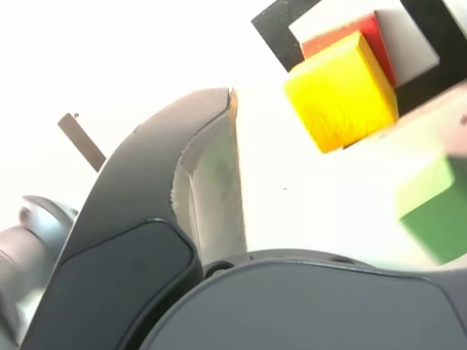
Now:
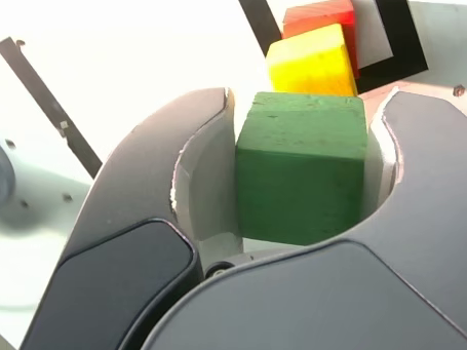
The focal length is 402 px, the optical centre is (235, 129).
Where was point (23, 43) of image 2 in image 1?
[77, 115]
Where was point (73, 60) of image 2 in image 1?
[121, 124]
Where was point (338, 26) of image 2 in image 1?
[357, 33]
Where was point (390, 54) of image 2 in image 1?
[435, 62]
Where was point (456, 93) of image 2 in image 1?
out of view
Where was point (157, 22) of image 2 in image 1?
[190, 73]
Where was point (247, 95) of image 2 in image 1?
[290, 132]
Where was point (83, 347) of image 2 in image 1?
on the gripper
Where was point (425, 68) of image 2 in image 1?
out of view
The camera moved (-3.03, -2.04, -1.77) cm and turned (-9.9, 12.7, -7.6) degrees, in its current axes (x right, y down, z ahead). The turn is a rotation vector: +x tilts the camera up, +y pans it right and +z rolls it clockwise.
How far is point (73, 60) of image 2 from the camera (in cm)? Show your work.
Same point in image 1: (121, 124)
Lens distortion: small
Corrected for the turn = (121, 124) rotated by (9.9, -12.7, 7.6) degrees = (20, 26)
Parallax in x = 20 - 73 = -53 px
Pixels from centre = 20 - 235 = -215 px
Depth = (focal length * move right - pixels from centre * move ahead) / parallax = (402 * (-3.03) - (-215) * (-1.77)) / (-53) = (-1218.06 - 380.55) / (-53) = -1598.61 / (-53) = 30.2 cm
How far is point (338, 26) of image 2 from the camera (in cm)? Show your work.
Same point in image 1: (357, 33)
Lens distortion: small
Corrected for the turn = (357, 33) rotated by (9.9, -12.7, 7.6) degrees = (285, -26)
Parallax in x = 285 - 338 = -53 px
Pixels from centre = 285 - 235 = 50 px
Depth = (focal length * move right - pixels from centre * move ahead) / parallax = (402 * (-3.03) - 50 * (-1.77)) / (-53) = (-1218.06 - (-88.5)) / (-53) = -1129.56 / (-53) = 21.3 cm
